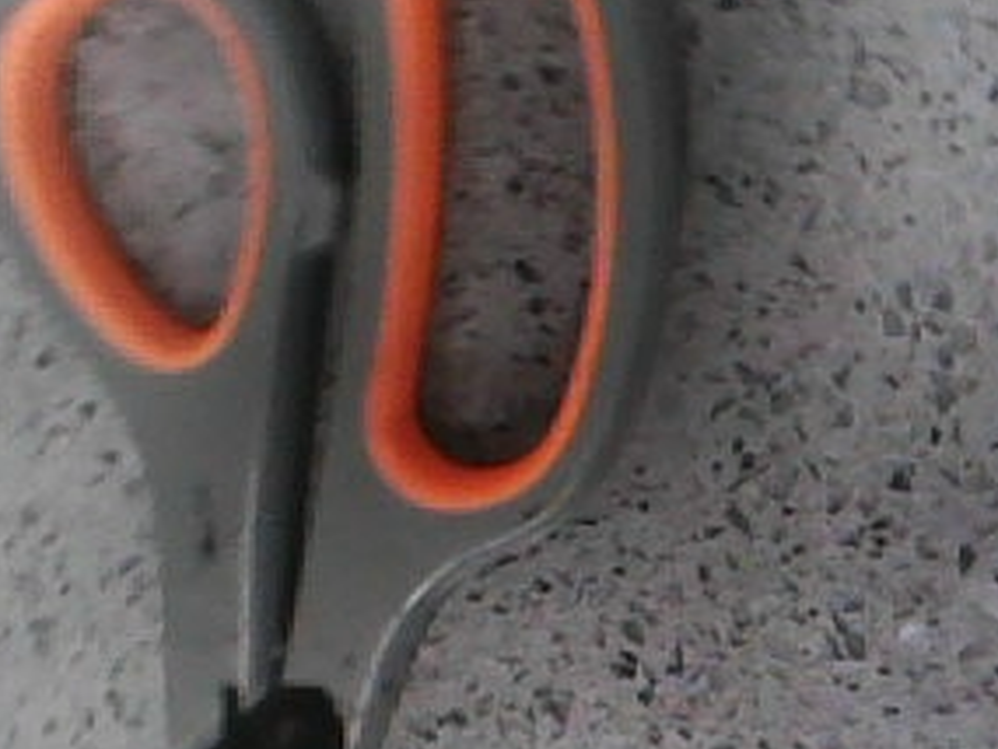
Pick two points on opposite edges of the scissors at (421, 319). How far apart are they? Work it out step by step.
Physical span ≈ 6.5 cm
Edges: (100, 367), (658, 284)
Span in the image = sqrt((658 - 100)^2 + (367 - 284)^2) = 564 px
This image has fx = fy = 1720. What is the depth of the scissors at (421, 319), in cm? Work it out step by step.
Distance from the camera = focal length * physical span / span in the image = 1720 * 6.5 / 564 = 19.8 cm
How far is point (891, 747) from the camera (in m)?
0.196
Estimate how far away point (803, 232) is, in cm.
18.8
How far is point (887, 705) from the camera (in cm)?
19.5
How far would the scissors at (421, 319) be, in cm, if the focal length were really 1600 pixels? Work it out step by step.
Distance from the camera = focal length * physical span / span in the image = 1600 * 6.5 / 564 = 18.4 cm
